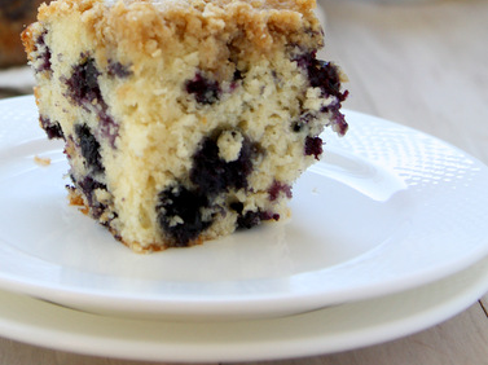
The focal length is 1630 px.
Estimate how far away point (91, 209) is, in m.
0.435
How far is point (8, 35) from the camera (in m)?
0.580
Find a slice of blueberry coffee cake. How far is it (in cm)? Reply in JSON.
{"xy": [185, 105], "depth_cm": 42.1}
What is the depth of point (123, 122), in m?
0.421
